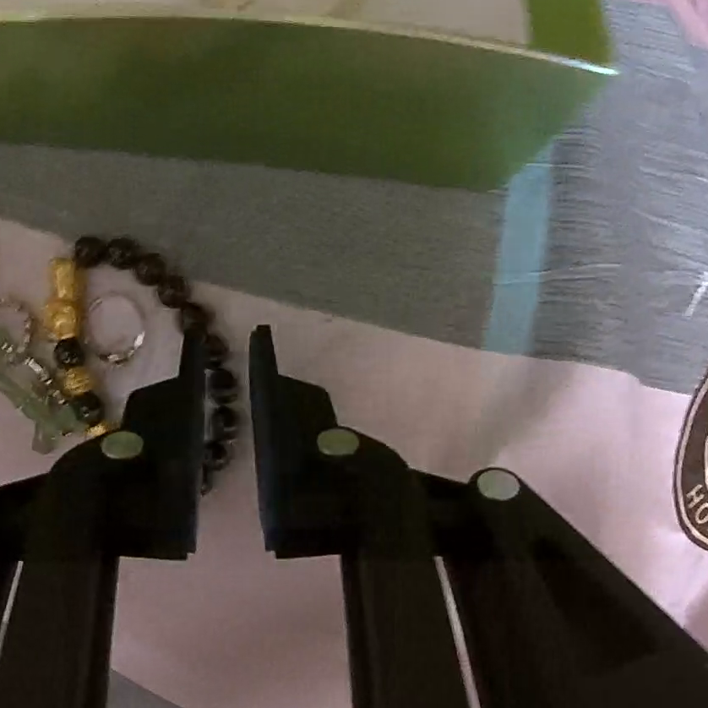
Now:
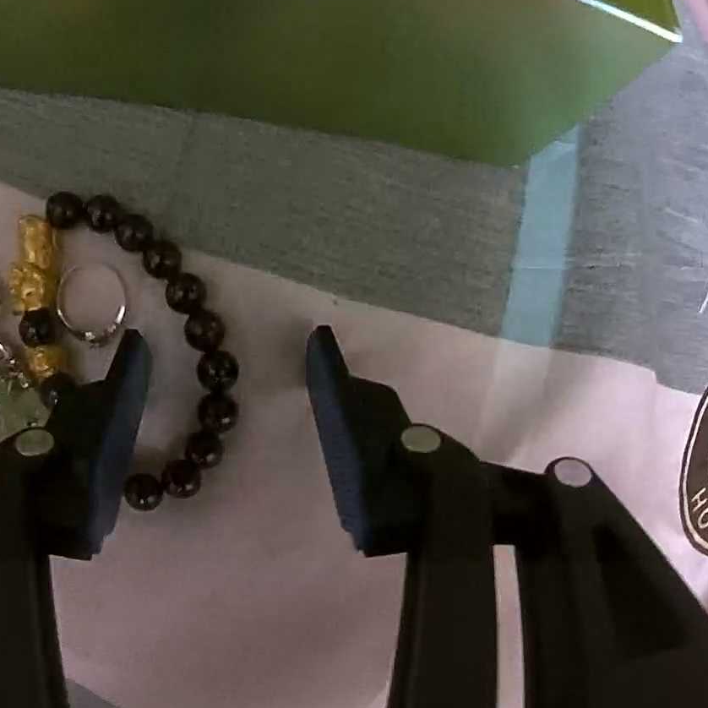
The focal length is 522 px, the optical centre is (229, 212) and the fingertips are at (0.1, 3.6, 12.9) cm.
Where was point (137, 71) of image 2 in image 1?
[146, 130]
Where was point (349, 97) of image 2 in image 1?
[332, 143]
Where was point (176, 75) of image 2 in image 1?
[180, 132]
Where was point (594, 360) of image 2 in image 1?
[572, 366]
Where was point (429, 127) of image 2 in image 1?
[411, 161]
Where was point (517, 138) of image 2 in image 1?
[492, 166]
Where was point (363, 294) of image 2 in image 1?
[353, 313]
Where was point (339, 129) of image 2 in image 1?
[329, 169]
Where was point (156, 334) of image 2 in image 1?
[171, 355]
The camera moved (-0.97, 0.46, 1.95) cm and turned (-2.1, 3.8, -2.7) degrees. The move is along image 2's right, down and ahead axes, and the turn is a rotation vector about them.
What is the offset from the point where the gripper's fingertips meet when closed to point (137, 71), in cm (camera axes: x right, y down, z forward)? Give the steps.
In image 1: (146, 130)
Lens distortion: too large to triangulate
Depth ≈ 12.4 cm
Right of the camera ≈ -2.3 cm
Down from the camera ≈ -3.5 cm
Offset = (right, down, depth) − fingertips = (-2.3, -3.5, 12.4) − (0.1, 3.6, 12.9) = (-2.4, -7.1, -0.5) cm
Between the fingers? no
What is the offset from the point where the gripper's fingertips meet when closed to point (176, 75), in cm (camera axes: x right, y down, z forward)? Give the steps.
In image 1: (180, 132)
Lens distortion: too large to triangulate
Depth ≈ 12.2 cm
Right of the camera = (x − centre x) × depth / focal length = (176 − 229) × 12.2 / 522 = -1.2 cm
Down from the camera = (y − centre y) × depth / focal length = (75 − 212) × 12.2 / 522 = -3.2 cm
Offset = (right, down, depth) − fingertips = (-1.2, -3.2, 12.2) − (0.1, 3.6, 12.9) = (-1.3, -6.8, -0.7) cm
Between the fingers? no
